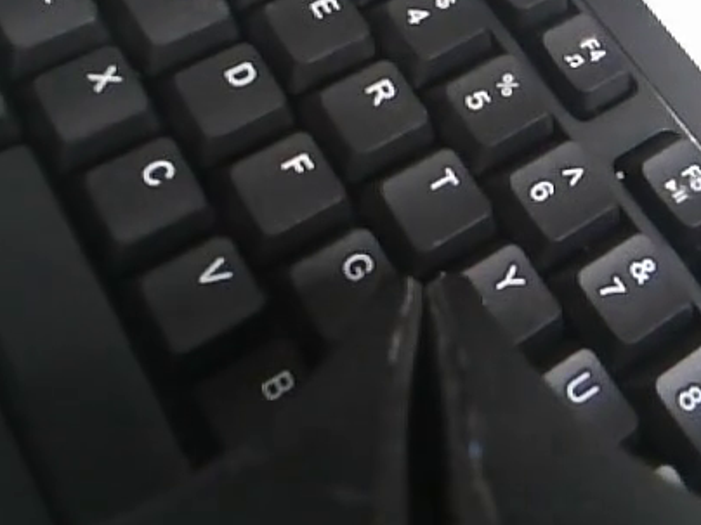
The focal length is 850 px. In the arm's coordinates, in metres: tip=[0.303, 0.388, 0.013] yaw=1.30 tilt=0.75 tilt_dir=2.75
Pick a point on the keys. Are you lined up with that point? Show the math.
Keys: pixel (238, 90)
Going straight down, the gripper lands at: (418, 388)
Offset right in the image ≈ -0.029 m
Offset up in the image ≈ 0.046 m
Image right, in the arm's axes = (cos(yaw), sin(yaw)) = (cos(1.30), sin(1.30)) = (0.267, 0.964)
Image up, in the arm's axes = (-sin(yaw), cos(yaw)) = (-0.964, 0.267)
Move = offset right × image right + offset up × image up = -0.029 × (0.267, 0.964) + 0.046 × (-0.964, 0.267) = (-0.052, -0.016) m
Target = tip + move = (0.303, 0.388) + (-0.052, -0.016) = (0.251, 0.372) m
Length of the move = √((-0.052)² + (-0.016)²) = 0.054 m
Lined up (within 0.02 m)? 0.054 ≥ 0.02, so no
